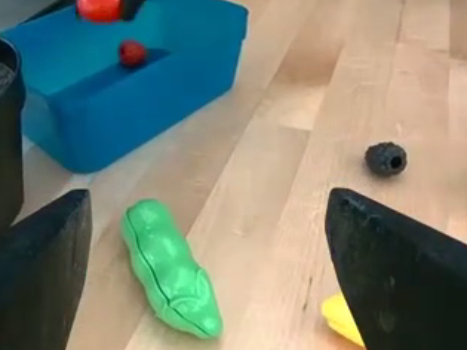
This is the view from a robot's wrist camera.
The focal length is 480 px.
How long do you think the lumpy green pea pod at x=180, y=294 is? 79 mm
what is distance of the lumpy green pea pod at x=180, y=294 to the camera 227 mm
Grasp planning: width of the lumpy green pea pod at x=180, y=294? 28 mm
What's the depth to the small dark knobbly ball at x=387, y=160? 308 mm
